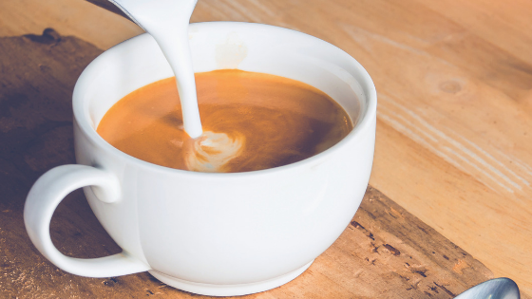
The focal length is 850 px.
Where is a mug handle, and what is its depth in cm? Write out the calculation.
Location: (47, 208)
Edges: (46, 173), (109, 276)
Apparent size = √((109 − 46)² + (276 − 173)²) = 121 px
Real size ≈ 4.0 cm
Depth = focal length × real size ÷ apparent size = 850 × 4.0 ÷ 121 = 28.1 cm
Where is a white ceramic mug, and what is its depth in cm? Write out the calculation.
Location: (212, 204)
Edges: (27, 224), (374, 127)
Apparent size = √((374 − 27)² + (224 − 127)²) = 360 px
Real size ≈ 12.2 cm
Depth = focal length × real size ÷ apparent size = 850 × 12.2 ÷ 360 = 28.8 cm
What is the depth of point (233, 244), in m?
0.280
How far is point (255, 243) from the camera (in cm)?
28.2
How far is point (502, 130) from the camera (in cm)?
39.5
